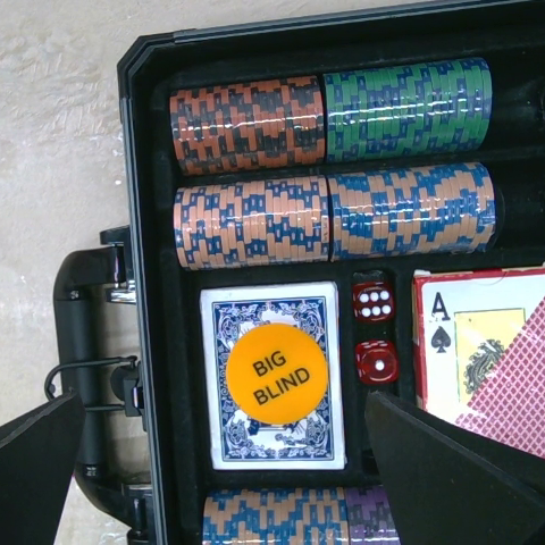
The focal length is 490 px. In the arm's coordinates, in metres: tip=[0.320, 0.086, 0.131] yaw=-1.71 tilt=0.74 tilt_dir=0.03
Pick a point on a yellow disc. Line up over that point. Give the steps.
Yellow disc: pixel (275, 362)
Where the gripper would land: (253, 351)
Error right in the picture ≈ 0.011 m
Error up in the picture ≈ -0.005 m
Picture right, in the arm's axes = (cos(yaw), sin(yaw)) = (cos(-1.71), sin(-1.71)) = (-0.139, -0.990)
Picture up, in the arm's axes = (-sin(yaw), cos(yaw)) = (0.990, -0.139)
Move = error right × picture right + error up × picture up = 0.011 × (-0.139, -0.990) + (-0.005) × (0.990, -0.139) = (-0.006, -0.010) m
Target = tip + move = (0.320, 0.086) + (-0.006, -0.010) = (0.314, 0.076) m
Distance to move = √((-0.006)² + (-0.010)²) = 0.012 m
Lined up before moving (within 0.02 m)? 0.012 < 0.02, so yes
